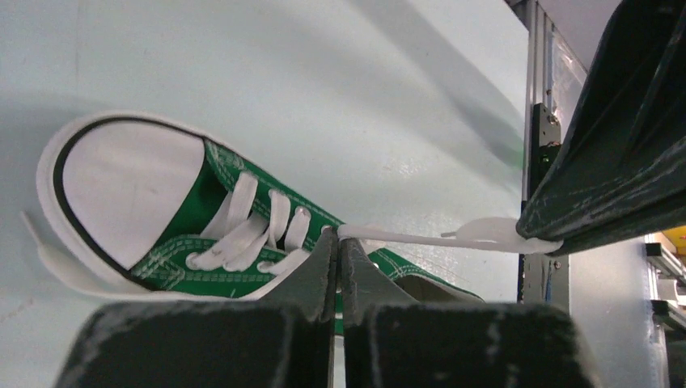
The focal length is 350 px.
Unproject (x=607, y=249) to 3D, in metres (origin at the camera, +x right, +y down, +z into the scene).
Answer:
(0.465, 0.097, 0.610)

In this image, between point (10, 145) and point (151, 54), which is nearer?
point (10, 145)

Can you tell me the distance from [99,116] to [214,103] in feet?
0.258

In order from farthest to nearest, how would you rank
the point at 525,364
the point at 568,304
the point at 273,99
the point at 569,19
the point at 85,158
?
the point at 569,19 → the point at 568,304 → the point at 273,99 → the point at 85,158 → the point at 525,364

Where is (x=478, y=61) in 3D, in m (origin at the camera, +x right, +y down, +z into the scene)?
(0.171, -0.172, 0.445)

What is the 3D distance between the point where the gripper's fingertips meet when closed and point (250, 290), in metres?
0.068

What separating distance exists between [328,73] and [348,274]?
0.230 metres

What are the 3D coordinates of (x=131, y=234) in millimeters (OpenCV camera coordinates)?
(-95, 17, 154)

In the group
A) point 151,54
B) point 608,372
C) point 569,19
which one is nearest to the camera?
point 151,54

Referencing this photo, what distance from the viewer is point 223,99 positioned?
22.9cm

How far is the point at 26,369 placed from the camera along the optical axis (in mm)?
153

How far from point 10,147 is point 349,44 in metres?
0.245

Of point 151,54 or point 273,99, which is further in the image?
point 273,99

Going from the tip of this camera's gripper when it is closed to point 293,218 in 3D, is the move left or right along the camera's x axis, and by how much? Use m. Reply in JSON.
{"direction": "left", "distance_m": 0.025}

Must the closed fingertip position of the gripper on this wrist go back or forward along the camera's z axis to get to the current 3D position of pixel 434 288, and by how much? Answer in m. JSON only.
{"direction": "forward", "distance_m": 0.081}

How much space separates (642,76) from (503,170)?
0.360 meters

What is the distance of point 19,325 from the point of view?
0.505 feet

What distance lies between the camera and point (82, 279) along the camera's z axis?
169 mm

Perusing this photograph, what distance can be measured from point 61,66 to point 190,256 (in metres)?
0.122

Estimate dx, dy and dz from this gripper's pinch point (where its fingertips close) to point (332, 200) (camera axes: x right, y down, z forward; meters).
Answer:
(-0.007, -0.013, 0.120)

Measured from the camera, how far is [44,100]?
17.2cm

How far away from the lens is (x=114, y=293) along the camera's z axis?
0.175 m

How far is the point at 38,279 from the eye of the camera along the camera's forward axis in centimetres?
16.0

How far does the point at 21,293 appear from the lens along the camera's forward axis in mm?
156

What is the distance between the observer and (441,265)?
0.335 meters

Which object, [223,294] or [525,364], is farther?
[223,294]

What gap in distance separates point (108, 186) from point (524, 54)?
58.4 cm
